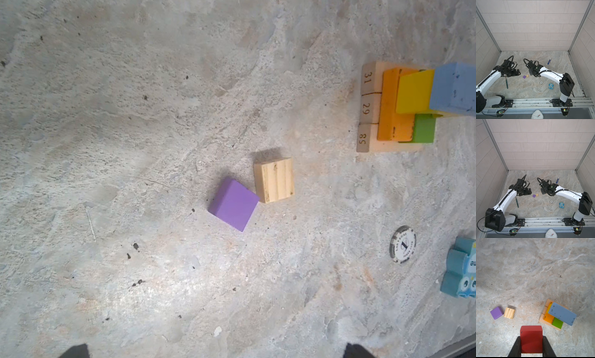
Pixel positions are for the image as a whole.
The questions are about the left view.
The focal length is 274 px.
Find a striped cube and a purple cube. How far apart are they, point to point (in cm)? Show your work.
Striped cube: pixel (274, 179), depth ≈ 22.3 cm
Purple cube: pixel (234, 204), depth ≈ 21.2 cm
Gap across the image ≈ 3.8 cm
Depth gap = 22.3 − 21.2 = 1.1 cm
Total distance = √(gap across the image² + depth gap²) = √(3.8² + 1.1²) = 4.0 cm
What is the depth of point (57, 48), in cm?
16.8
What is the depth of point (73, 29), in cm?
16.9
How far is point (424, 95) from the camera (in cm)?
21.5
